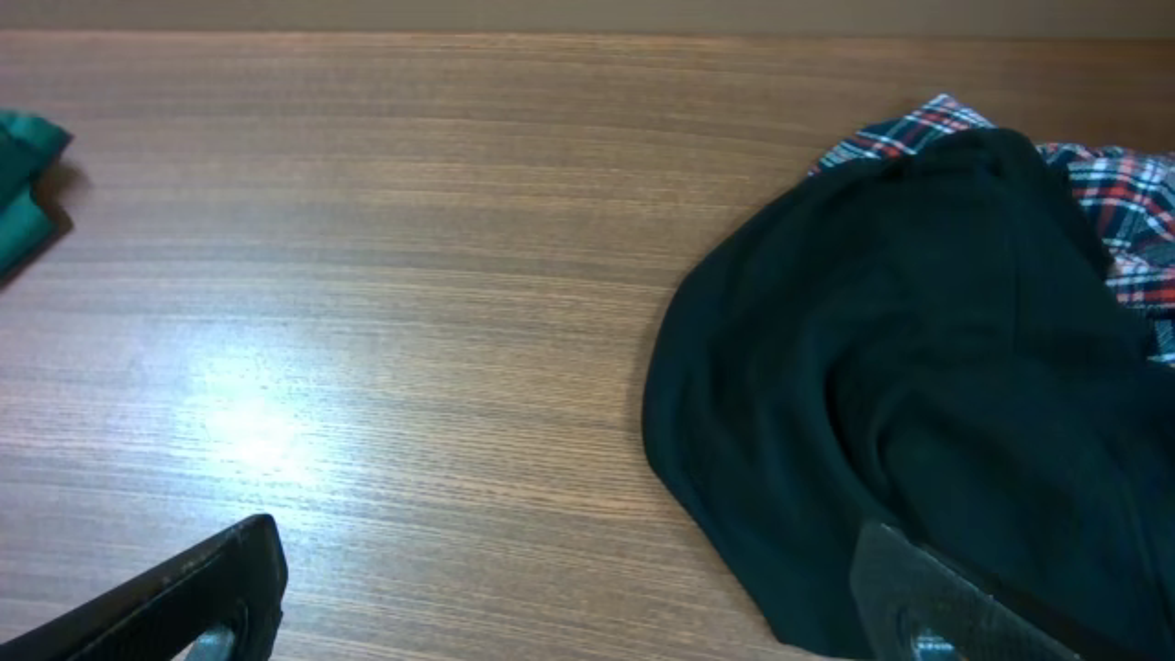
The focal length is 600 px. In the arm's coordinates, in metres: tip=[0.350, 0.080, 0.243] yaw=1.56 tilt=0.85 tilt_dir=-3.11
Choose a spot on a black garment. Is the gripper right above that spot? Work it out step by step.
Black garment: at (904, 379)
Where the gripper would land: (603, 582)
Error right in the picture ≈ 0.138 m
Error up in the picture ≈ 0.082 m
Picture right, in the arm's axes = (cos(yaw), sin(yaw)) = (cos(1.56), sin(1.56)) = (0.011, 1.000)
Picture up, in the arm's axes = (-sin(yaw), cos(yaw)) = (-1.000, 0.011)
Move = error right · picture right + error up · picture up = 0.138 · (0.011, 1.000) + 0.082 · (-1.000, 0.011) = (-0.080, 0.139) m
New position = tip + move = (0.350, 0.080) + (-0.080, 0.139) = (0.270, 0.219) m
Length of the move = √((-0.080)² + 0.139²) = 0.160 m
Lined up (within 0.02 m)? 0.160 ≥ 0.02, so no
